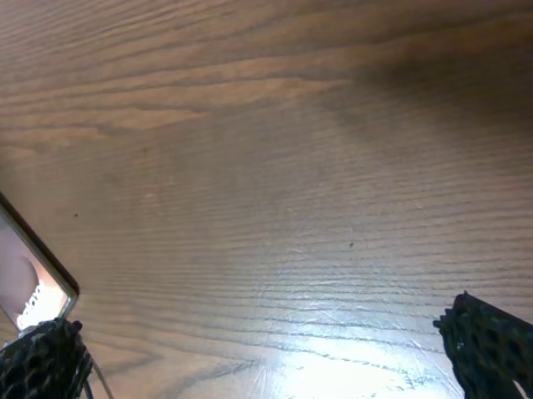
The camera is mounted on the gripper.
<question>What left-right shift would put the TCP in line with the phone located at [31, 285]? Answer in mm. Just the number. Use signs: + is left.</question>
<answer>193</answer>
